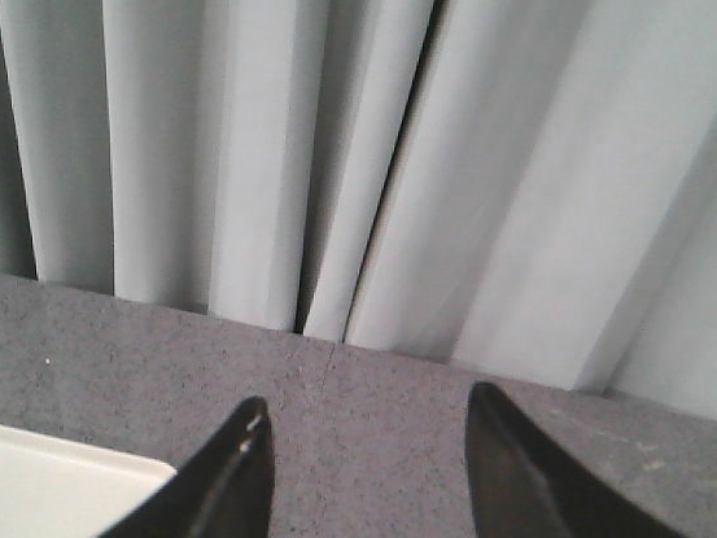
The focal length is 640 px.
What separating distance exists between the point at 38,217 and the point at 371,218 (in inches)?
12.96

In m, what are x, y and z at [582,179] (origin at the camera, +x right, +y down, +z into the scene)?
(0.193, -0.077, 0.551)

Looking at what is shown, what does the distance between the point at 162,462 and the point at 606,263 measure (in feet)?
1.342

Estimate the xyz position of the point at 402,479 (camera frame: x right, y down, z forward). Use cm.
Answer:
(3.6, 17.3, 52.8)

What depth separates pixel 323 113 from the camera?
1.857 feet

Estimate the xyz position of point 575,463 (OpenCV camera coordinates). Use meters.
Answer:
(0.029, 0.026, 0.086)

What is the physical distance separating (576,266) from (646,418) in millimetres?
176

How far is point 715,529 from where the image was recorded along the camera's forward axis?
1.746 feet

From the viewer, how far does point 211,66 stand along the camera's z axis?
54.8cm

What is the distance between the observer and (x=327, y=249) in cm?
60.3

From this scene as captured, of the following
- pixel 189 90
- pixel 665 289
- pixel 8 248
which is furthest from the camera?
pixel 8 248

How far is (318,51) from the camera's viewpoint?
1.662 feet

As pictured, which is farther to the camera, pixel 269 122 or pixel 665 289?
pixel 665 289

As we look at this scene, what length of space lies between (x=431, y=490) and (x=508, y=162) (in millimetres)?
288

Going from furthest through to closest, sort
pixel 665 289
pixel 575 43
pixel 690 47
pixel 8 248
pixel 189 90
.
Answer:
pixel 8 248 → pixel 665 289 → pixel 189 90 → pixel 575 43 → pixel 690 47

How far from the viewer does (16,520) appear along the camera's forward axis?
0.446 m

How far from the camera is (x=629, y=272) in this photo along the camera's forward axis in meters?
0.563

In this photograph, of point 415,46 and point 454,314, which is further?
point 454,314

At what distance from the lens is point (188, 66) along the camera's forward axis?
54.9 centimetres

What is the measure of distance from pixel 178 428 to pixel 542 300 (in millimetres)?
354

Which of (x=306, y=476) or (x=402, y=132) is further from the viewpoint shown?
(x=402, y=132)

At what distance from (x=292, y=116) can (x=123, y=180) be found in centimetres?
17.4

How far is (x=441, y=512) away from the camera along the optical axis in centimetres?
50.7
